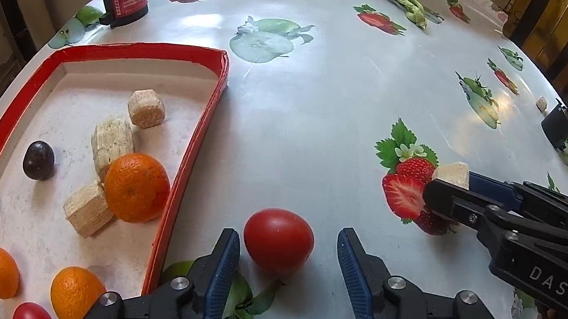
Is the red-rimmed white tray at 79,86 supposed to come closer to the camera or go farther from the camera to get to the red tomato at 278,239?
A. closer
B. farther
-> A
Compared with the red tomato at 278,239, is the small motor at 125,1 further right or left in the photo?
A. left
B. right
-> A
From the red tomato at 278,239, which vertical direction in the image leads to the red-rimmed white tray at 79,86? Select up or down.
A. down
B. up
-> B
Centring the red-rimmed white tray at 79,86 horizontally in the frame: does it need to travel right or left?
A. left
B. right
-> B
